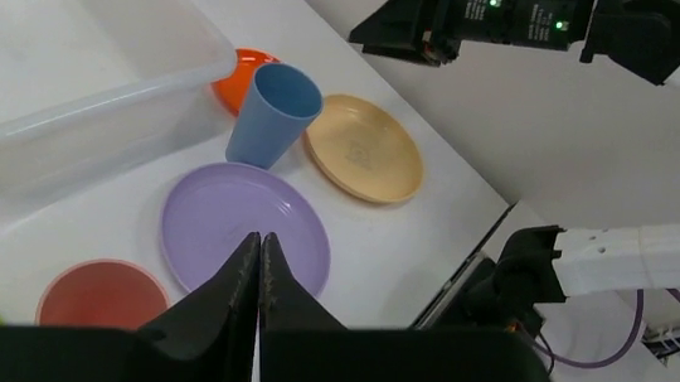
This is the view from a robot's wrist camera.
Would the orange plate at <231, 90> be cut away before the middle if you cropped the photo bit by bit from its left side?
yes

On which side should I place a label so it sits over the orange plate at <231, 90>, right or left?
left

